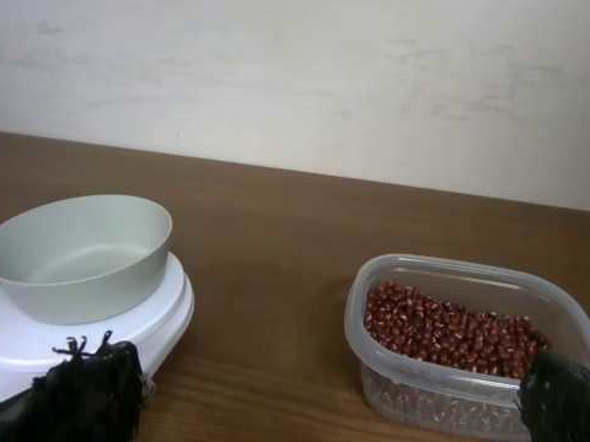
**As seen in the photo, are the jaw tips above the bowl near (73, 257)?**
no

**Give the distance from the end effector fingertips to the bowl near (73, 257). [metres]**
0.320 m

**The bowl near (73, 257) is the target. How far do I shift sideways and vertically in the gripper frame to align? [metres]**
left: 0.221 m, then down: 0.092 m

